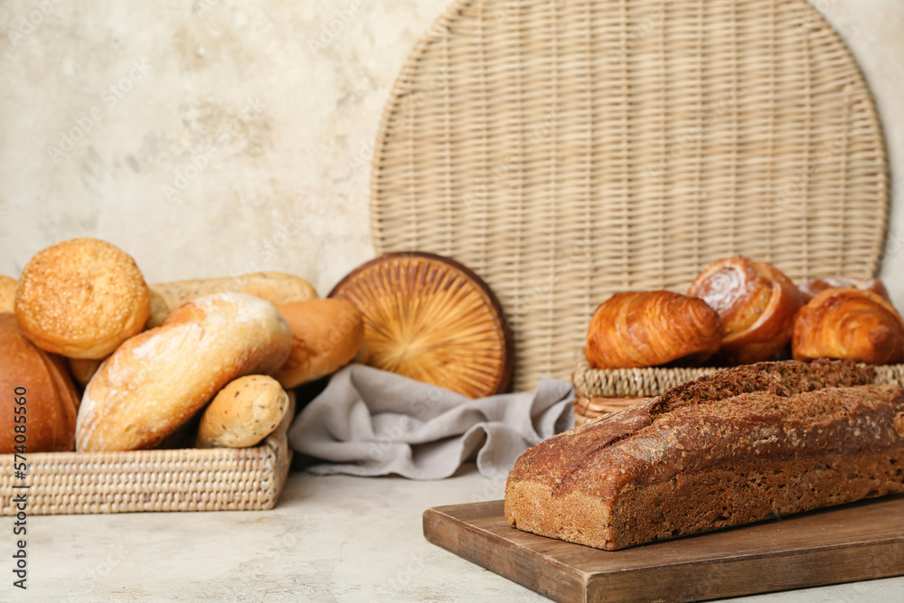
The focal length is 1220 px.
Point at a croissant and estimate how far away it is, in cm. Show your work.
Pixel: (651, 331)
Edge pixels: (588, 336), (720, 325)
Apparent size = √((720 - 588)² + (336 - 325)²) = 132 px
Actual size ≈ 11.5 cm
Depth = focal length · actual size / apparent size = 1220 · 11.5 / 132 = 106.3 cm
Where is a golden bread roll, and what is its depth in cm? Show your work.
Pixel: (179, 369)
Edge pixels: (76, 434), (275, 309)
Apparent size = √((275 - 76)² + (434 - 309)²) = 235 px
Actual size ≈ 19.0 cm
Depth = focal length · actual size / apparent size = 1220 · 19.0 / 235 = 98.6 cm
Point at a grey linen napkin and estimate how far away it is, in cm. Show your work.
Pixel: (424, 427)
Edge pixels: (288, 432), (573, 421)
Apparent size = √((573 - 288)² + (432 - 421)²) = 285 px
Actual size ≈ 27.3 cm
Depth = focal length · actual size / apparent size = 1220 · 27.3 / 285 = 116.9 cm
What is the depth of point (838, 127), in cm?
134.4
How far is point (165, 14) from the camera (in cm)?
135.3
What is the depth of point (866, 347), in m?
1.041
